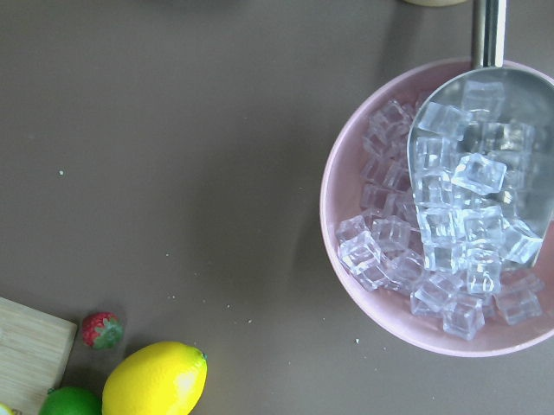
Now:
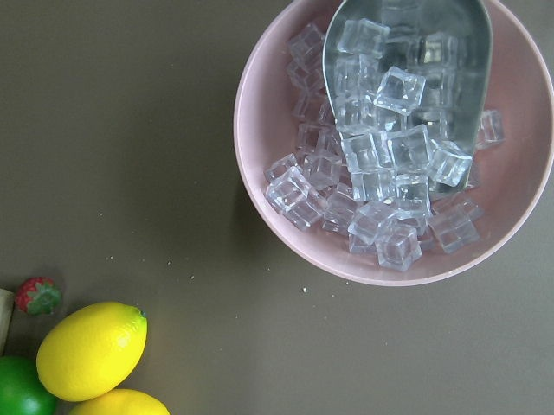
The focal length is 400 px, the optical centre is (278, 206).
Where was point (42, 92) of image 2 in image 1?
[119, 135]
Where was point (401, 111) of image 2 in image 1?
[477, 190]
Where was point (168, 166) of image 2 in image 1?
[234, 213]
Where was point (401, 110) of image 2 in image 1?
[477, 190]
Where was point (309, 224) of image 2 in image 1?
[376, 285]
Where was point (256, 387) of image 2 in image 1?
out of view
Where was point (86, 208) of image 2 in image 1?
[152, 248]
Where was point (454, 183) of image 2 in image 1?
[523, 261]
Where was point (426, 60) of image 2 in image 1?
[504, 145]
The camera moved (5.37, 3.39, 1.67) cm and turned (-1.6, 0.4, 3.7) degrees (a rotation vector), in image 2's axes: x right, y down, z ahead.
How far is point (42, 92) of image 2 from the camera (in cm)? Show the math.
In image 1: (119, 135)
Lens distortion: small
Without the rotation = (119, 135) rotated by (1.6, -0.4, -3.7) degrees = (110, 134)
Parallax in x = 110 - 42 = 68 px
Pixels from centre = 110 - 278 = -168 px
Depth = (focal length * move right - pixels from centre * move ahead) / parallax = (400 * 5.37 - (-168) * 1.67) / 68 = (2148 - (-280.56)) / 68 = 2428.56 / 68 = 35.7 cm
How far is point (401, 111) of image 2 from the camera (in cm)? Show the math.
In image 1: (477, 190)
Lens distortion: small
Without the rotation = (477, 190) rotated by (1.6, -0.4, -3.7) degrees = (472, 166)
Parallax in x = 472 - 401 = 71 px
Pixels from centre = 472 - 278 = 194 px
Depth = (focal length * move right - pixels from centre * move ahead) / parallax = (400 * 5.37 - 194 * 1.67) / 71 = (2148 - 323.98) / 71 = 1824.02 / 71 = 25.7 cm
